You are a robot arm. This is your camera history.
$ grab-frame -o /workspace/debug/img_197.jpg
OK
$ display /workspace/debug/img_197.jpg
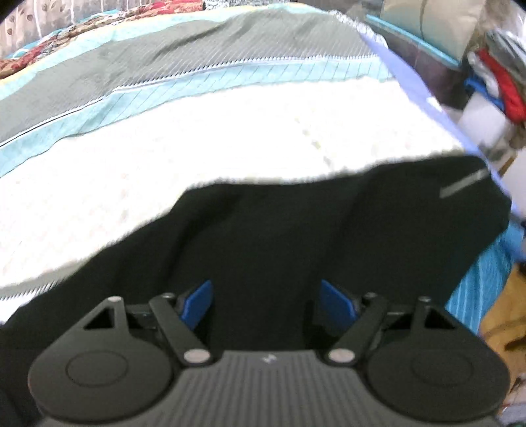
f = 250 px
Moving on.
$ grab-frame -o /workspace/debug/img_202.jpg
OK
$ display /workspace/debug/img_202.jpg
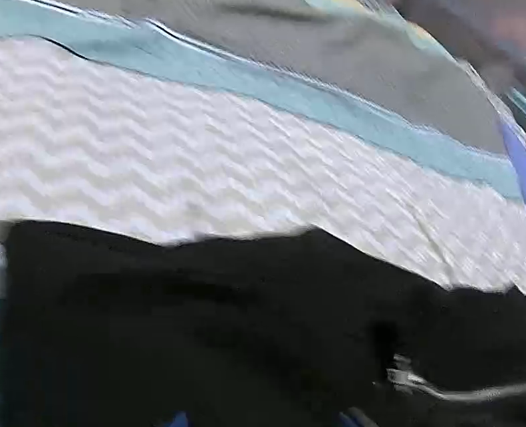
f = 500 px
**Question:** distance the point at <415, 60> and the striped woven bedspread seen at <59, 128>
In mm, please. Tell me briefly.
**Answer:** I'd say 623 millimetres.

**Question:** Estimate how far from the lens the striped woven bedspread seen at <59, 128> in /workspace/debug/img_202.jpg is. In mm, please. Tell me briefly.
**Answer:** Looks like 353 millimetres.

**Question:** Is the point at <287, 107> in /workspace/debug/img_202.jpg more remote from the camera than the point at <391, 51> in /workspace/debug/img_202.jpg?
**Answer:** No

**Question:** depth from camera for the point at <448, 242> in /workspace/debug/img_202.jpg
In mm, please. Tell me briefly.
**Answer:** Looks like 494 millimetres.

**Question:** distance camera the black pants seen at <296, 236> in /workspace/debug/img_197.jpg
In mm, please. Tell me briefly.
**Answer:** Maybe 218 millimetres.

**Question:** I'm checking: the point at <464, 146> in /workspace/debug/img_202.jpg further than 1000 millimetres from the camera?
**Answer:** No

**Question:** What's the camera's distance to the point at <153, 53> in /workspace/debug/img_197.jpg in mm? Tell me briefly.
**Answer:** 405 millimetres or so.

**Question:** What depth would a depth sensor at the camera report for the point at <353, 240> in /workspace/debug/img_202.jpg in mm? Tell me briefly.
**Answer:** I'd say 405 millimetres.

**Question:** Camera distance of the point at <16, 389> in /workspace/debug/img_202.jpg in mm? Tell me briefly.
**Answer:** Its depth is about 170 millimetres.

